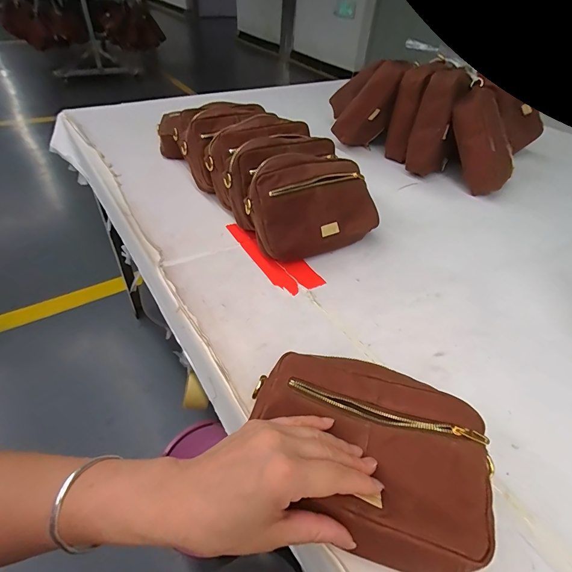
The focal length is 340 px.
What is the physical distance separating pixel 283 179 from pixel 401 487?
1.254 ft

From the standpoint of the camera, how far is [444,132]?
2.323ft

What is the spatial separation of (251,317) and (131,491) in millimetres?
231

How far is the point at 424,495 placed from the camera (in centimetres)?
24.6

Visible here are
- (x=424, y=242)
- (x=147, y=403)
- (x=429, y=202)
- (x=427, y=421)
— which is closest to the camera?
(x=427, y=421)

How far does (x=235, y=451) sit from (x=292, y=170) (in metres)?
0.374

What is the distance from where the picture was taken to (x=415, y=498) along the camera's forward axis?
245 mm

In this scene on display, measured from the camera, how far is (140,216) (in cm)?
57.8

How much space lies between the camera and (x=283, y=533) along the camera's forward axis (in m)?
0.220

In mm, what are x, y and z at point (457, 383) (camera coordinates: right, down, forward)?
(192, 110, 381)

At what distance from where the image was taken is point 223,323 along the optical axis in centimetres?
41.4

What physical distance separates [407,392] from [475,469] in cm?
7.3

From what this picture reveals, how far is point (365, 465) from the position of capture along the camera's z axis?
26.1 centimetres

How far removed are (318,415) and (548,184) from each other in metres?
0.896

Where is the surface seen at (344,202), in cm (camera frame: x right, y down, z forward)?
(8.7, -12.6, 51.1)

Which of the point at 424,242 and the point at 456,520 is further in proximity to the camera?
the point at 424,242

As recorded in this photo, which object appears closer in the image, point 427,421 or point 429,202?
point 427,421

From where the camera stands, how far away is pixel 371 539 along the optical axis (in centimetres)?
23.3

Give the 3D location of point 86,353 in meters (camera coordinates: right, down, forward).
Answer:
(-0.778, 0.262, 1.324)

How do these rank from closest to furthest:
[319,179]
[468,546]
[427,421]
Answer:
[468,546] < [427,421] < [319,179]

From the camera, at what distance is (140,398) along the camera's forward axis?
4.194 ft

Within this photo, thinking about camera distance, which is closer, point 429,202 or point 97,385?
point 429,202

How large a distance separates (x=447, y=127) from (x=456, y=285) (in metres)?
0.399
